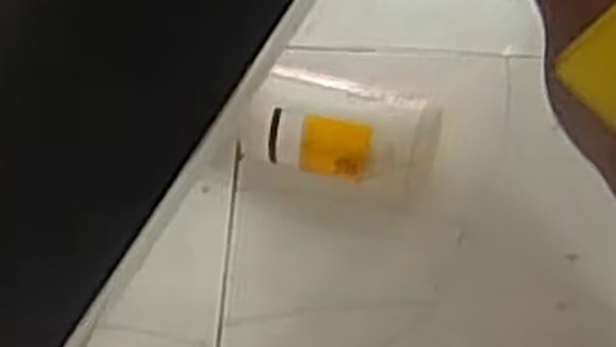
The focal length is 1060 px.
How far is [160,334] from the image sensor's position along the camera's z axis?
0.898 metres

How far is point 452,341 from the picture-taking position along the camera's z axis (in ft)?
2.904

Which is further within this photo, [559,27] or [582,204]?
[582,204]

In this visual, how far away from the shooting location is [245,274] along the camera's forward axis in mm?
911

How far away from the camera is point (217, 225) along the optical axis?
91.9 centimetres

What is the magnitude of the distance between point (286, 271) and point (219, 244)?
62 millimetres

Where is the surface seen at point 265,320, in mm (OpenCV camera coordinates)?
(-36, 126, 902)

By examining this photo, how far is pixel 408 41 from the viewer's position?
3.153 ft

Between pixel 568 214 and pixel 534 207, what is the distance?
30 mm

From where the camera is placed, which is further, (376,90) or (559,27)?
(376,90)

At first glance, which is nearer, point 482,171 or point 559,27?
point 559,27

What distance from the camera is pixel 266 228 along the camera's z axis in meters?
0.919

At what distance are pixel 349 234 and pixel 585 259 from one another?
204 millimetres

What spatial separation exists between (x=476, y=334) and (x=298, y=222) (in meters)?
0.181

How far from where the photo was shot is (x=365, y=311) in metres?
0.900

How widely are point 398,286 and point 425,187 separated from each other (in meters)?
0.088

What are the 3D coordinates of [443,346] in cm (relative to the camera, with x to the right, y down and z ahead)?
(11.5, 14.7, 88.5)

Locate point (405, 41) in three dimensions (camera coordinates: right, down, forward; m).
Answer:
(0.089, -0.119, 0.960)

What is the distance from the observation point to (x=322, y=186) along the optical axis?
3.016 feet

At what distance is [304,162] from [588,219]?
0.247 metres

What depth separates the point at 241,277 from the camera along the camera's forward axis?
0.912 metres
